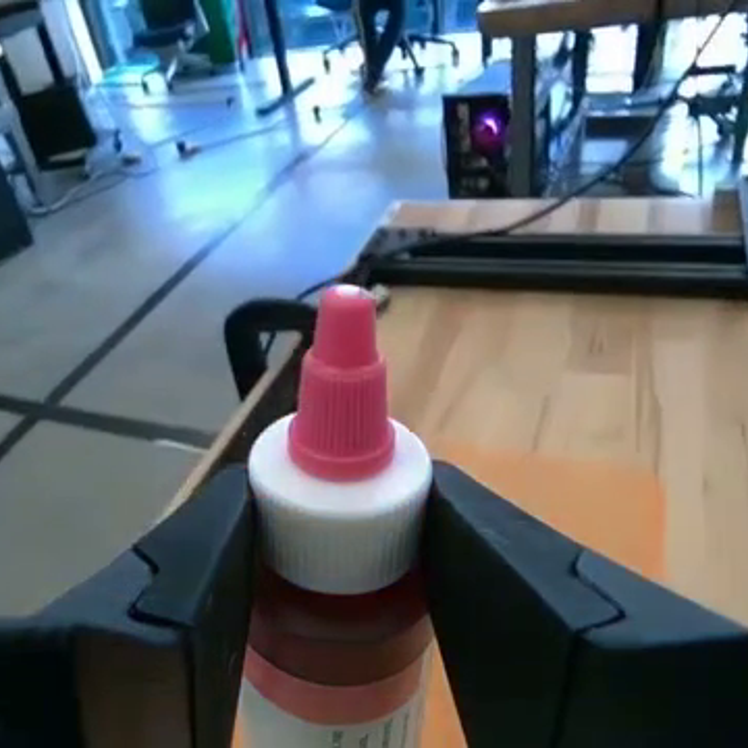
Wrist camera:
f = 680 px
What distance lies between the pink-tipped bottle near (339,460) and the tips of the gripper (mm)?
approx 21 mm

